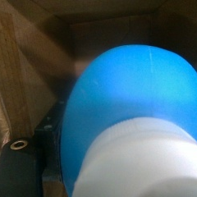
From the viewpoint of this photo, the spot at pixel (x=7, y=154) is seventy-five millimetres away.
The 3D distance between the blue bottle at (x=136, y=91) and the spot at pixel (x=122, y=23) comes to one hundred fifty-five millimetres.
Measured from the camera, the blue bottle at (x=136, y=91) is seventy-five millimetres away.
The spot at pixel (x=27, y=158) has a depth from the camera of seventy-three millimetres.
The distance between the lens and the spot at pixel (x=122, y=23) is two hundred five millimetres.
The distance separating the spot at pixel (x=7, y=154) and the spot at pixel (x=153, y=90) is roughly sixty-seven millimetres.
